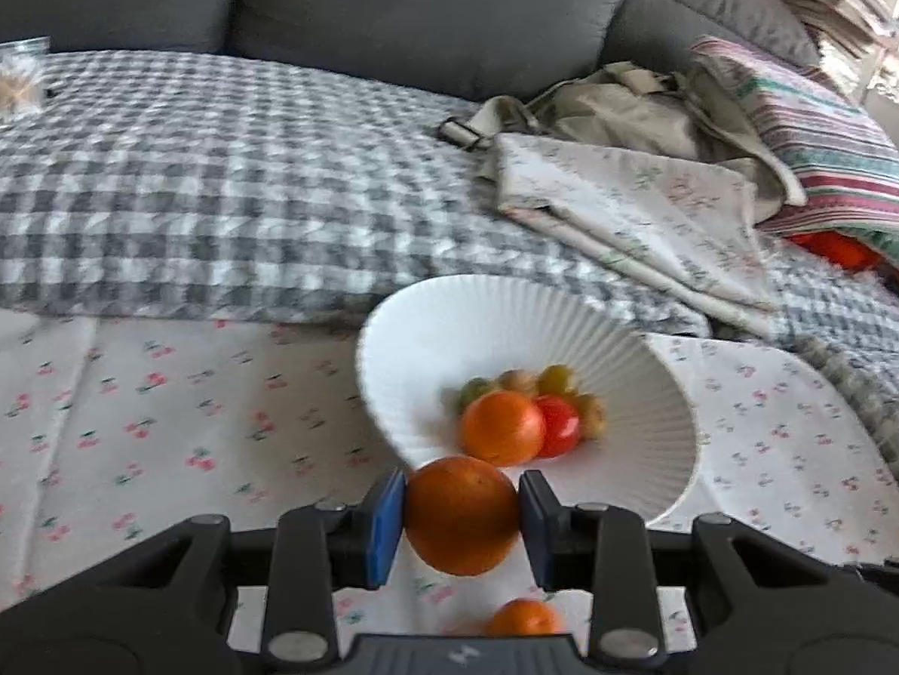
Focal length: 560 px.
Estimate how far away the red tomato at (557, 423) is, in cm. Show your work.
Real span: about 3.5 cm
Opposite edges: (557, 397), (559, 456)
Apparent span = sqrt((559 - 557)^2 + (456 - 397)^2) = 59 px
Distance from the camera = focal length * real span / apparent span = 560 * 3.5 / 59 = 33.2 cm
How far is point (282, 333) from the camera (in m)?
0.358
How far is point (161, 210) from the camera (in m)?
0.336
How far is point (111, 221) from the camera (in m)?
0.320
